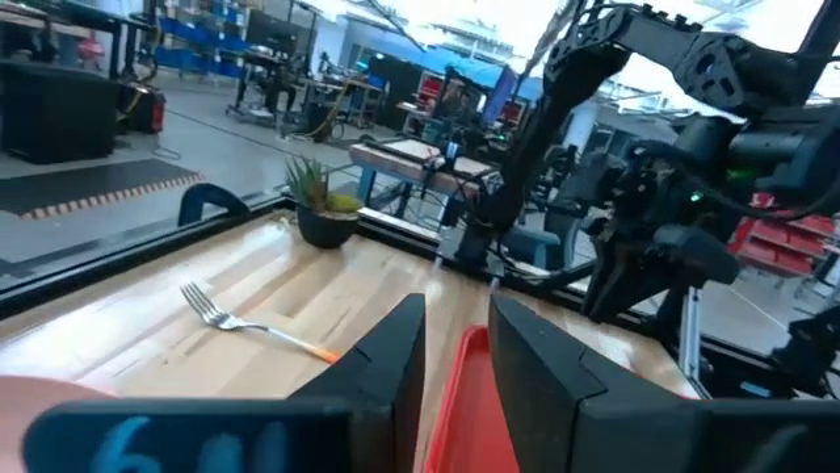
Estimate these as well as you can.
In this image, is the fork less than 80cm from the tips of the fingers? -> yep
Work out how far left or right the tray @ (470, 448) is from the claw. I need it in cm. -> right: 3.1
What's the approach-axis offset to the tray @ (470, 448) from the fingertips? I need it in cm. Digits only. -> 19.0
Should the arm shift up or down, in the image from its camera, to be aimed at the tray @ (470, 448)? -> down
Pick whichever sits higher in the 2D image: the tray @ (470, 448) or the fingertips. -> the fingertips
